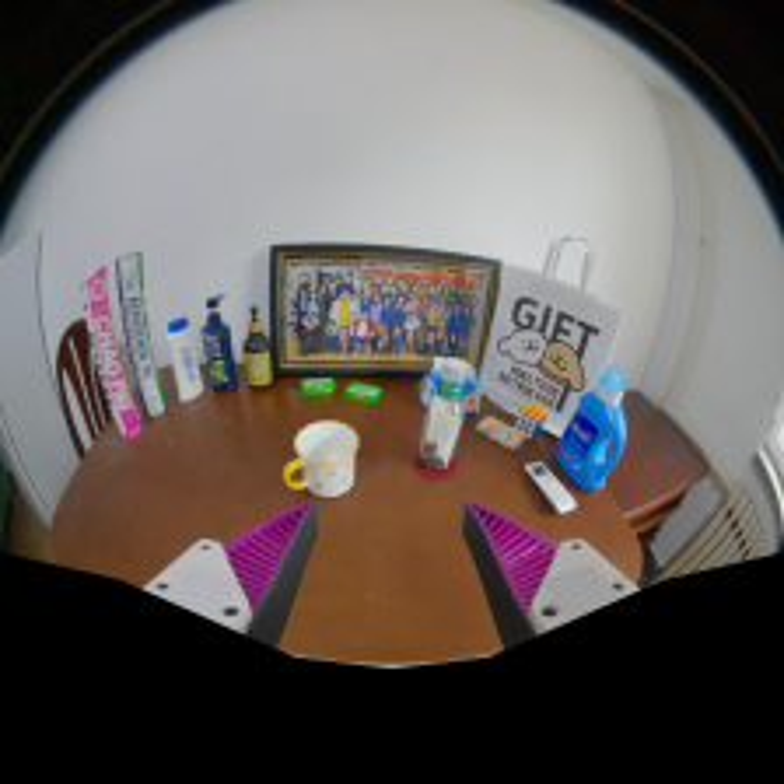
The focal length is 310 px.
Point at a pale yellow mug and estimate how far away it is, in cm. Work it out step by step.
Pixel: (327, 449)
Opposite edges: (315, 490), (332, 422)
Size in pixels = √((332 − 315)² + (490 − 422)²) = 70 px
True size ≈ 11.2 cm
Distance = focal length × true size ÷ size in pixels = 310 × 11.2 ÷ 70 = 49.6 cm
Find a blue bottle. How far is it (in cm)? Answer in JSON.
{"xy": [593, 446], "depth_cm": 48.4}
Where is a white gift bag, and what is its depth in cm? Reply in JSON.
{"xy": [551, 341], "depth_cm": 60.5}
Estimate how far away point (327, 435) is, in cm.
48.3
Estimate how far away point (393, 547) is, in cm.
39.8
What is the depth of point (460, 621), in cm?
30.0
